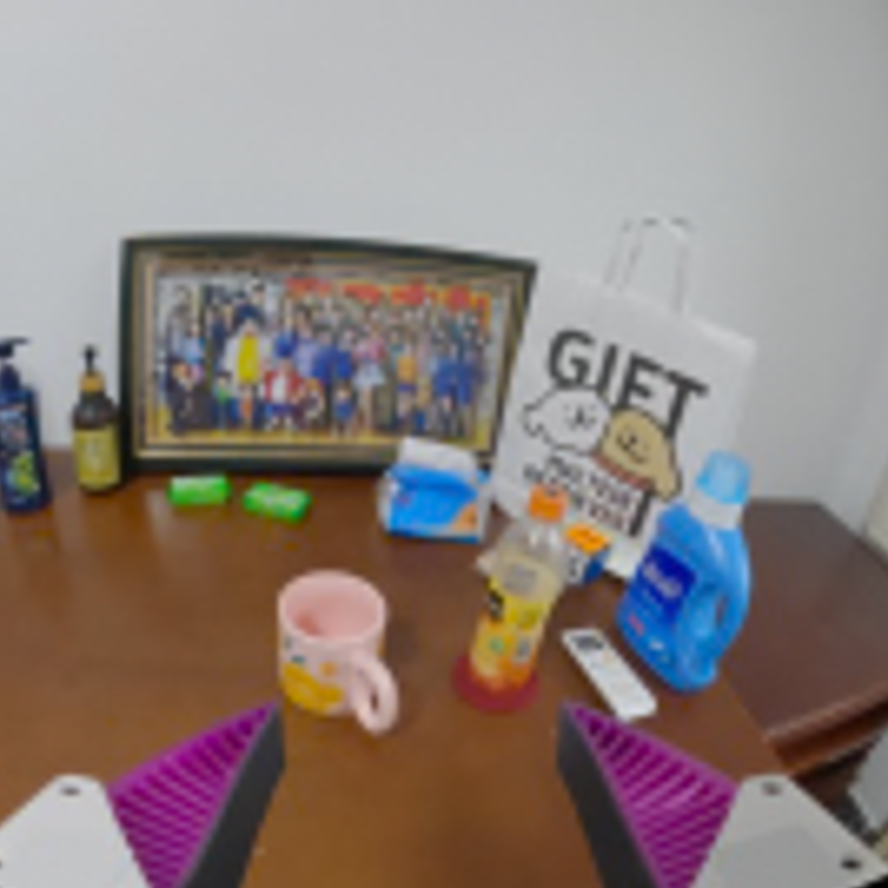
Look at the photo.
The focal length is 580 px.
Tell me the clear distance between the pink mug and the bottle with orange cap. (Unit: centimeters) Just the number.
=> 7.6
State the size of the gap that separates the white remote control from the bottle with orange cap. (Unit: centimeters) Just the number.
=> 6.7
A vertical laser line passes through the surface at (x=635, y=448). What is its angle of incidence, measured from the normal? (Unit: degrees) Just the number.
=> 89
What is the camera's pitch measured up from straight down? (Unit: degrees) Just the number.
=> 67
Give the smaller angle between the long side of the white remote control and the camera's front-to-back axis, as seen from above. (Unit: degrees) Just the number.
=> 24
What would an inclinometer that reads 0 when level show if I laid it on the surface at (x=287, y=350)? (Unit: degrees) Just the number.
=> 79
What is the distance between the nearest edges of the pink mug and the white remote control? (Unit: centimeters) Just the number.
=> 20.8
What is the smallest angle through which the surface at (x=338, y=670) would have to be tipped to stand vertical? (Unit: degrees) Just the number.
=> 2
